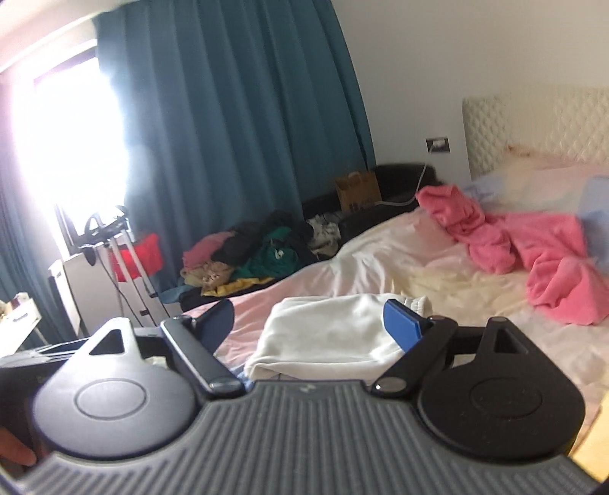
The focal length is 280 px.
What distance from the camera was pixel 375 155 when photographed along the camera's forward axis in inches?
81.43

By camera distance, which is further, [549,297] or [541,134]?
[541,134]

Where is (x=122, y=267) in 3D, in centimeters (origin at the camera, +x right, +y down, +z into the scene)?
(-88.1, 13.9, 111.7)

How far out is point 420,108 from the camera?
1.481m

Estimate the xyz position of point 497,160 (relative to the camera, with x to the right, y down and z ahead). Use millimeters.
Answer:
(831, -341, 1029)

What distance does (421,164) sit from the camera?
1659mm

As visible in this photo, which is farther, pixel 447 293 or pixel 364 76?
pixel 364 76

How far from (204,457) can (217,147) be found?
71.53 inches

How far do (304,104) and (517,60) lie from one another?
138.7cm

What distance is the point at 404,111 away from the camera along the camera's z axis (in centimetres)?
160.6

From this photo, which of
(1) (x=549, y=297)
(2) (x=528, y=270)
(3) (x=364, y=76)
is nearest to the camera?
(1) (x=549, y=297)

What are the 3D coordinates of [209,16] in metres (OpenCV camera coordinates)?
(-0.687, -1.502, 1.401)

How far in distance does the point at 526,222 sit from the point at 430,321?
843mm

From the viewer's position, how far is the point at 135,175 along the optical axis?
148.8cm

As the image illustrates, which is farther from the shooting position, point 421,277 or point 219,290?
point 219,290

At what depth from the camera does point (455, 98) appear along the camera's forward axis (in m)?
1.222

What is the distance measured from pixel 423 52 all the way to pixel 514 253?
4.103 ft

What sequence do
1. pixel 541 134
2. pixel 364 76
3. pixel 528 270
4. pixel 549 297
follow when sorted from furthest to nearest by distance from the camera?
pixel 364 76, pixel 541 134, pixel 528 270, pixel 549 297

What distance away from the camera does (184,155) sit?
1590 mm

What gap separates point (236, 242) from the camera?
1.542m

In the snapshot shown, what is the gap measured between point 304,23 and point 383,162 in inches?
48.40

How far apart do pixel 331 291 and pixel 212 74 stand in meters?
1.574

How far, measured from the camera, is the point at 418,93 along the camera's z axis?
143.6 centimetres
